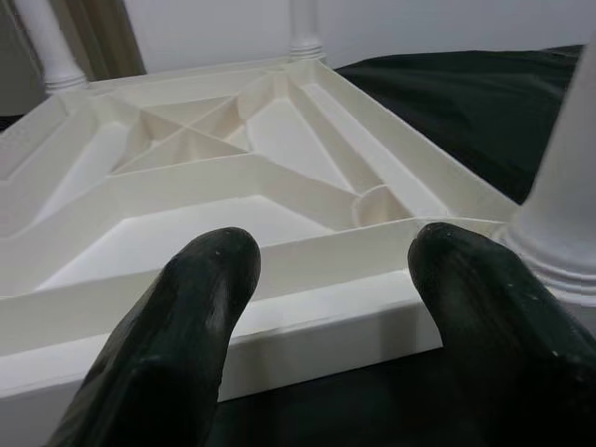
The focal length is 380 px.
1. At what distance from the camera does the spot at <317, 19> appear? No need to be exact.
499 mm.
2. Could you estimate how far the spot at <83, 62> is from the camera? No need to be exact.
471 mm.
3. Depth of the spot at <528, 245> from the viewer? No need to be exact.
143 mm.
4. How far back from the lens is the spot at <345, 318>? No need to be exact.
135 mm.
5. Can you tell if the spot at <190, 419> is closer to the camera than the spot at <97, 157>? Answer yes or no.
Yes.
